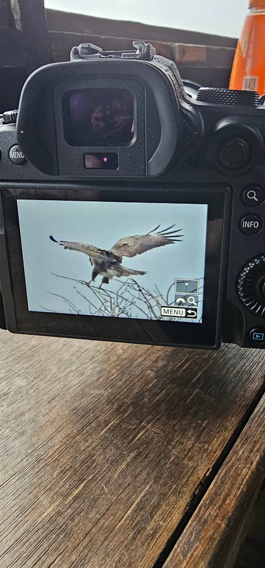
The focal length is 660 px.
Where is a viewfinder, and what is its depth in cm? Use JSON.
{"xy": [99, 117], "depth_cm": 21.8}
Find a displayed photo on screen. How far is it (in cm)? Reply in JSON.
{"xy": [114, 259], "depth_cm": 23.3}
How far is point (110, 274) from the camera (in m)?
0.236
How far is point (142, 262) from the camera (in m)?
0.231
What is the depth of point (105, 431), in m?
0.217
